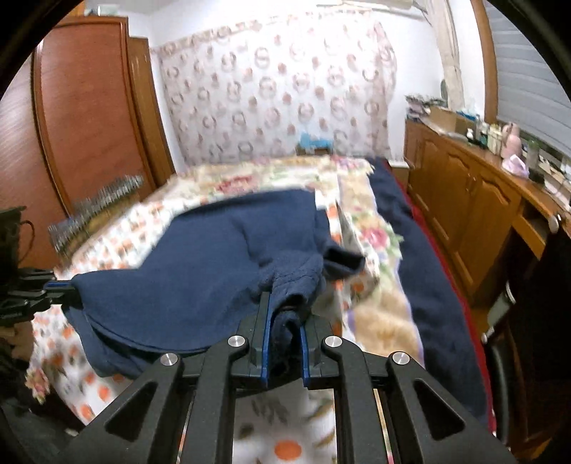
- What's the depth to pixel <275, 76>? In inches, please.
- 57.5 inches from the camera.
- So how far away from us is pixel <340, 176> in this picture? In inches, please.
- It's about 41.5 inches away.
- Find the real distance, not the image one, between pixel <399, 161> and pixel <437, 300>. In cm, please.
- Roughly 167.9 centimeters in a straight line.
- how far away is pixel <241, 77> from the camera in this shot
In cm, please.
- The camera is 148.0 centimeters from pixel <241, 77>.
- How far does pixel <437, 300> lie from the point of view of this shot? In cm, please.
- It's roughly 43.5 centimeters from the lens.
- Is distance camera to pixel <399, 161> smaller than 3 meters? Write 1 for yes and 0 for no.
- 1
